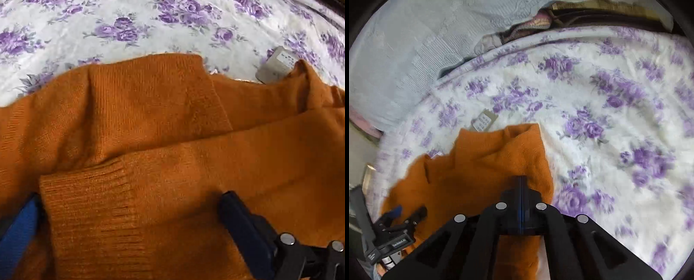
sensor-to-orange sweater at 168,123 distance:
11.7 cm
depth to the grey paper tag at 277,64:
18.9 cm
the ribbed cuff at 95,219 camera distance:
8.5 cm
